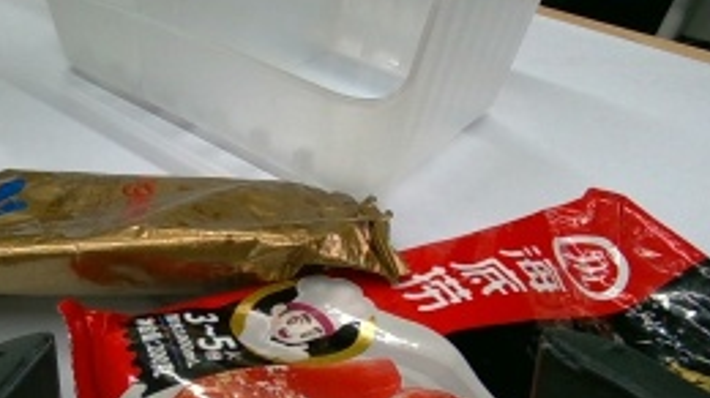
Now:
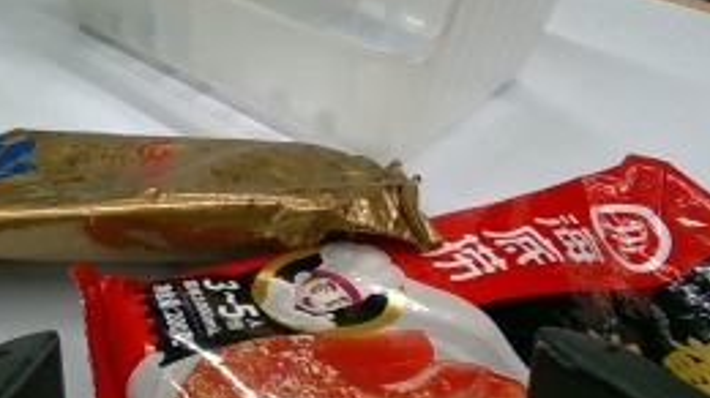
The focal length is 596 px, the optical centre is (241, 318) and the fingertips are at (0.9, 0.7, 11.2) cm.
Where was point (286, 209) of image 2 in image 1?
[262, 244]
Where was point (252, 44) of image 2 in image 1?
[232, 87]
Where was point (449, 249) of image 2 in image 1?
[417, 281]
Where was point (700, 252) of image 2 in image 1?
[655, 280]
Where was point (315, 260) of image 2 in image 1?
[291, 293]
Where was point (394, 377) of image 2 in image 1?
out of view
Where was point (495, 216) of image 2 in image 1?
[462, 249]
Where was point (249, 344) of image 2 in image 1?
[227, 375]
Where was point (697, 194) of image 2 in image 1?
[652, 226]
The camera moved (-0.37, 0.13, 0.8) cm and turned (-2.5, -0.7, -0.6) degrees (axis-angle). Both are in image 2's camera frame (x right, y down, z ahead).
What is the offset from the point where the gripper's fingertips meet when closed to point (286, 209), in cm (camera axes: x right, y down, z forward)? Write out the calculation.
In image 1: (262, 244)
Lens distortion: small
With the camera's turn undone = (262, 244) rotated by (2.5, 0.7, 0.6) degrees = (270, 218)
Disparity in x = 270 - 286 = -16 px
Pixels from centre = 270 - 241 = 29 px
Depth = (focal length × move right - pixels from centre × move ahead) / disparity = (596 × (-0.37) - 29 × 0.8) / (-16) = (-220.52 - 23.2) / (-16) = -243.72 / (-16) = 15.2 cm
Right of the camera = (x - centre x) × depth / focal length = (286 - 241) × 15.2 / 596 = 1.1 cm
Down from the camera = (y - centre y) × depth / focal length = (209 - 318) × 15.2 / 596 = -2.8 cm
Offset = (right, down, depth) - fingertips = (1.1, -2.8, 15.2) - (0.9, 0.7, 11.2) = (0.2, -3.5, 4.0) cm
Would the fingertips close on that exact spot? no
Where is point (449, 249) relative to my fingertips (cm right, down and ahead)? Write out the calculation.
In image 1: (417, 281)
Lens distortion: small
With the camera's turn undone = (417, 281) rotated by (2.5, 0.7, 0.6) degrees = (426, 257)
Disparity in x = 426 - 449 = -23 px
Pixels from centre = 426 - 241 = 185 px
Depth = (focal length × move right - pixels from centre × move ahead) / disparity = (596 × (-0.37) - 185 × 0.8) / (-23) = (-220.52 - 148) / (-23) = -368.52 / (-23) = 16.0 cm
Right of the camera = (x - centre x) × depth / focal length = (449 - 241) × 16.0 / 596 = 5.6 cm
Down from the camera = (y - centre y) × depth / focal length = (249 - 318) × 16.0 / 596 = -1.9 cm
Offset = (right, down, depth) - fingertips = (5.6, -1.9, 16.0) - (0.9, 0.7, 11.2) = (4.7, -2.6, 4.8) cm
Would the fingertips close on that exact spot? no
